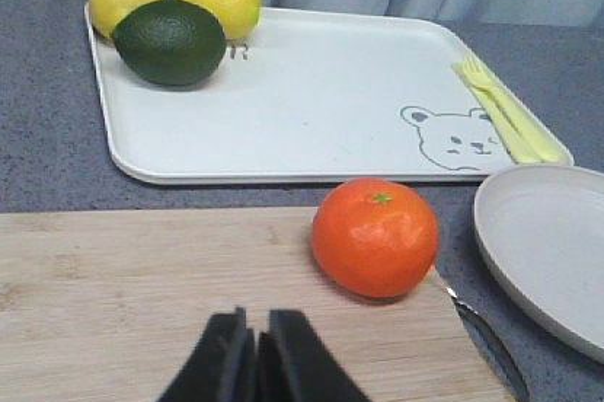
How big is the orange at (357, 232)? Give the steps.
Actual size: about 7.0 cm
Endpoints: (313, 221), (435, 254)
Size in pixels = sqrt((435 - 313)^2 + (254 - 221)^2) = 126 px
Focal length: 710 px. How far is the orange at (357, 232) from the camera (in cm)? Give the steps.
Distance from the camera = focal length * actual size / size in pixels = 710 * 7.0 / 126 = 39.4 cm
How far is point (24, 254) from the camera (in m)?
0.382
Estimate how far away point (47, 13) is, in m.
0.630
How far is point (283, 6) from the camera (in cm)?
77.9
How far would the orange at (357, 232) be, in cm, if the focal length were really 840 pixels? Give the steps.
Distance from the camera = focal length * actual size / size in pixels = 840 * 7.0 / 126 = 46.7 cm
